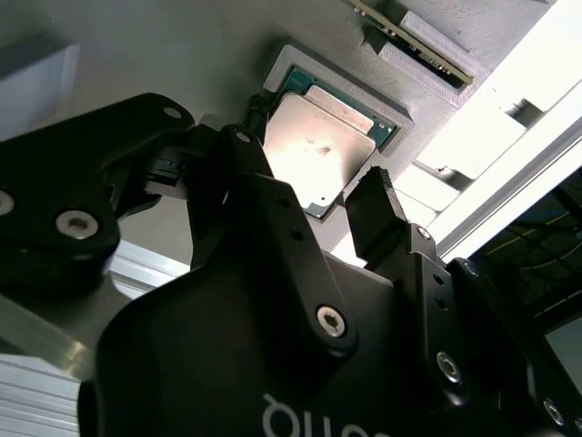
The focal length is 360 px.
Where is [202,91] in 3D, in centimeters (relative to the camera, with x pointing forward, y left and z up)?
(14.5, 3.5, 5.0)

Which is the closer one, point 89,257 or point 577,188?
point 89,257

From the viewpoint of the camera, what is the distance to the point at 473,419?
7.6 cm

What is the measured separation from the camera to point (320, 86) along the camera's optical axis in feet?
0.43

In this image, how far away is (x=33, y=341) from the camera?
2.40 inches

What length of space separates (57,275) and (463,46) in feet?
0.47

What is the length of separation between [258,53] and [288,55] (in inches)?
0.65

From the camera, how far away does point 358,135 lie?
13.9 cm

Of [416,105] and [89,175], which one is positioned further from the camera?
[416,105]

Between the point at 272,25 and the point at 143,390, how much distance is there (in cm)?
12.2

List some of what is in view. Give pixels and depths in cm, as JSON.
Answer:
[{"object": "lid", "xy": [317, 151], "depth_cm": 14.3}]

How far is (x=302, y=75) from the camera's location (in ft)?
0.42

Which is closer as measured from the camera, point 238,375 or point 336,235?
point 238,375

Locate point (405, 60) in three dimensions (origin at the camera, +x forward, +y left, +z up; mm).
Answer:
(113, -37, 49)

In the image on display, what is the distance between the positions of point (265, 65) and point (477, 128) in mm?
97

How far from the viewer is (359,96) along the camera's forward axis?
133mm

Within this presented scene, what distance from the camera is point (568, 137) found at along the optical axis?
0.16 meters

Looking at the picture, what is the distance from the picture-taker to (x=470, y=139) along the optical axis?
0.533ft
